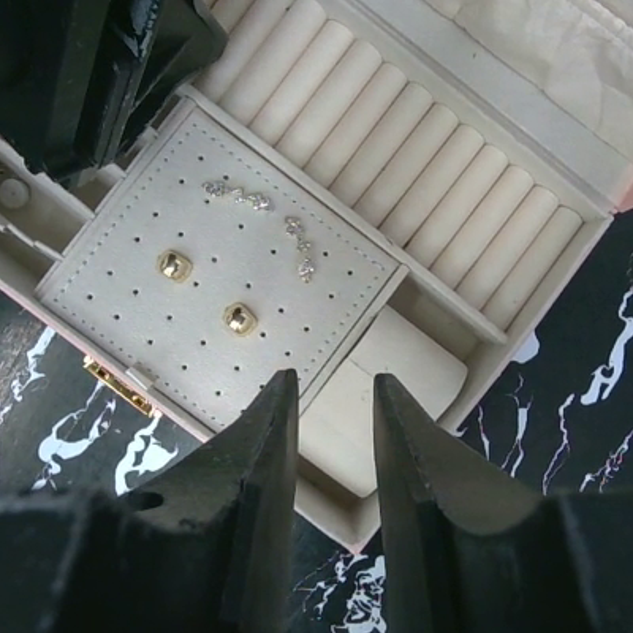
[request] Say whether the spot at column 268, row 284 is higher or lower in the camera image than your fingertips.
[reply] In the camera image, the spot at column 268, row 284 appears higher than the fingertips.
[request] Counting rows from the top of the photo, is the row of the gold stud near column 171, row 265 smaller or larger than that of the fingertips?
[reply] The row number is smaller for the gold stud near column 171, row 265.
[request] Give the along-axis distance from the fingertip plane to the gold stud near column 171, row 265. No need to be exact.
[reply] That'd be 85 mm.
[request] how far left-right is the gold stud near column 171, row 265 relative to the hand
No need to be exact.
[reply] I'd say 64 mm to the left.
